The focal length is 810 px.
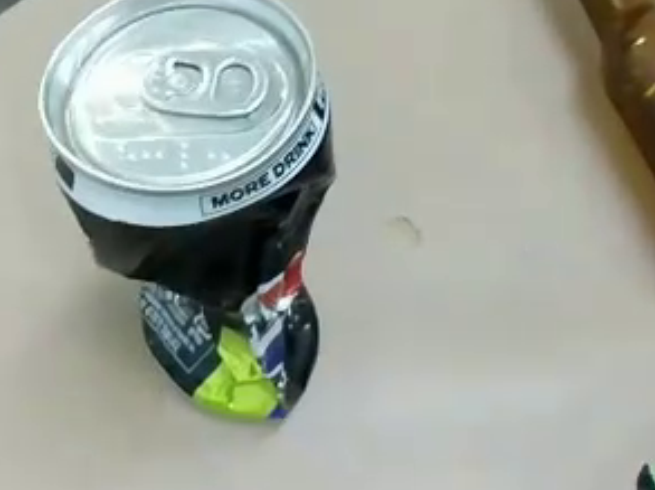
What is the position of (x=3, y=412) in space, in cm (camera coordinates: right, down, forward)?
(-10.5, 5.4, 24.4)

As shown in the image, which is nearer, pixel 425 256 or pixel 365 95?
pixel 425 256

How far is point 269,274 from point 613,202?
0.176 metres

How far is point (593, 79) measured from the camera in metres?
0.325

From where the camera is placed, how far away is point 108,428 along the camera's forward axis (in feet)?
0.803

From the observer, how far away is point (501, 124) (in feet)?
1.016

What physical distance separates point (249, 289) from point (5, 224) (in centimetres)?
14.1

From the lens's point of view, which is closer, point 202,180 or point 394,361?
point 202,180

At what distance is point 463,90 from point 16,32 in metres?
0.187

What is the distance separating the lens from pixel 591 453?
0.252m

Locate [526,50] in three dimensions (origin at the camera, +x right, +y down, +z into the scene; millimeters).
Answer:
(84, -82, 329)

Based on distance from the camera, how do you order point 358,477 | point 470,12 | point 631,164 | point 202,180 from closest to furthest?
point 202,180 < point 358,477 < point 631,164 < point 470,12

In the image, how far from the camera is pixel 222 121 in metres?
0.146

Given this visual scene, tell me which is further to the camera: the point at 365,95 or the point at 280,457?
the point at 365,95

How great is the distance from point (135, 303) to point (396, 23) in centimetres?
16.0

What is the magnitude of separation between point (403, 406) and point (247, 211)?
12.9 centimetres

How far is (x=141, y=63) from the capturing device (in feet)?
0.499

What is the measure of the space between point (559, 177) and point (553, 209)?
0.048 feet

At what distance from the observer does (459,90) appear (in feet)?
1.036

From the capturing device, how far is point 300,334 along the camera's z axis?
0.224 metres

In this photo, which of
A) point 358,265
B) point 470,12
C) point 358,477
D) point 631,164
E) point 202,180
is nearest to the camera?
point 202,180

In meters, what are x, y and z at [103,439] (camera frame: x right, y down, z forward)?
(-0.070, 0.061, 0.243)

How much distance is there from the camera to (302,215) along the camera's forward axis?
164 millimetres
